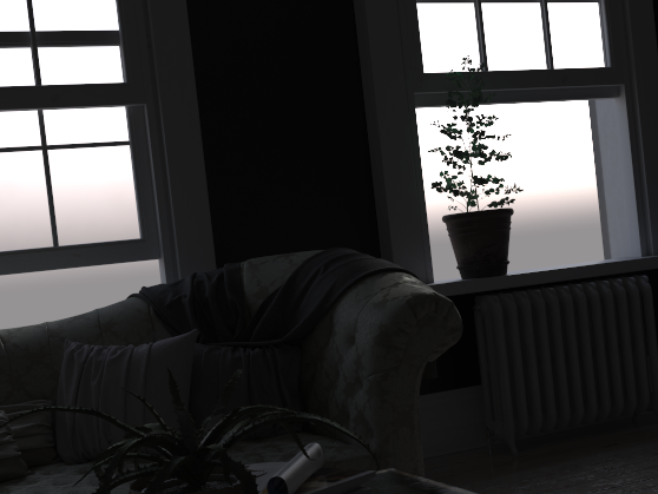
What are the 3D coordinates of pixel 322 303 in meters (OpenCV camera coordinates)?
(-0.02, 0.22, 3.97)

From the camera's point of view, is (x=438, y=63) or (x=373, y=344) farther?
(x=438, y=63)

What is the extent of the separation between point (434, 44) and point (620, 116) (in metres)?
1.27

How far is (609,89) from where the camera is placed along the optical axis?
6006 mm

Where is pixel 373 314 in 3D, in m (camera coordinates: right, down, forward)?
(0.16, 0.24, 3.68)

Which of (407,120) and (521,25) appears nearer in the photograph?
(407,120)

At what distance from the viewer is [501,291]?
572cm

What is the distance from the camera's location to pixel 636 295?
5600 mm

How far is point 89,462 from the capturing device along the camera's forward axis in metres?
3.77

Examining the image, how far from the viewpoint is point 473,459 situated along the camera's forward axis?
528 centimetres

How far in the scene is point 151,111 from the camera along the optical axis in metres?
4.88

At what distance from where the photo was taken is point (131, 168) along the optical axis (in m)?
4.91

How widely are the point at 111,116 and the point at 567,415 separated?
2738mm

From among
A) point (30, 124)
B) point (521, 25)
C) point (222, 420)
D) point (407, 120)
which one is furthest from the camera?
point (521, 25)

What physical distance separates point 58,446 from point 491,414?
2.42m

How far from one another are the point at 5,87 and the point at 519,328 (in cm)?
277

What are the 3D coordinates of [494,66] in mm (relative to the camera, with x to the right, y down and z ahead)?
(894, -971, 5677)

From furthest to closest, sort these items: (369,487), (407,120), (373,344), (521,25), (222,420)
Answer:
(521,25)
(407,120)
(373,344)
(369,487)
(222,420)

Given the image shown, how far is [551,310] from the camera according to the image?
5.41 meters

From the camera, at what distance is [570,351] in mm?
5438

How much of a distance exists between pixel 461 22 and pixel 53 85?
2.18 meters

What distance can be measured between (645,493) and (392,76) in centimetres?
240
